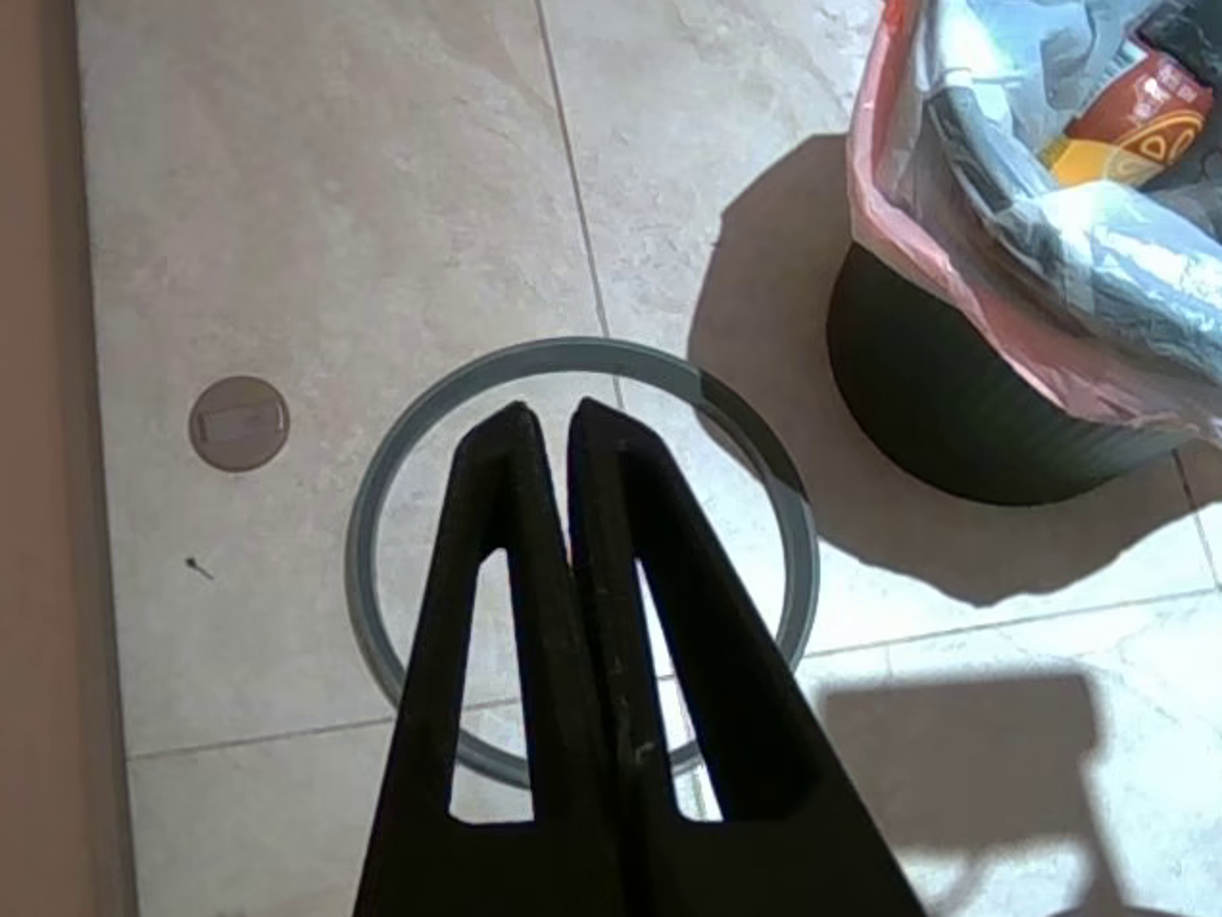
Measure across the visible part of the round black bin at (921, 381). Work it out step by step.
Physical span ≈ 16.6 cm
Endpoints: (826, 325), (1098, 485)
Span in the image = sqrt((1098 - 826)^2 + (485 - 325)^2) = 316 px
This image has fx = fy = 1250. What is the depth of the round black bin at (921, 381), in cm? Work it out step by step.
Distance = focal length * physical span / span in the image = 1250 * 16.6 / 316 = 65.7 cm
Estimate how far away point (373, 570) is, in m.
0.694
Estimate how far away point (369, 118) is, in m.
0.787
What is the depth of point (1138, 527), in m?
0.685
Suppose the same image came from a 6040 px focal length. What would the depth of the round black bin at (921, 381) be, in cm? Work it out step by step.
Distance = focal length * physical span / span in the image = 6040 * 16.6 / 316 = 317.3 cm
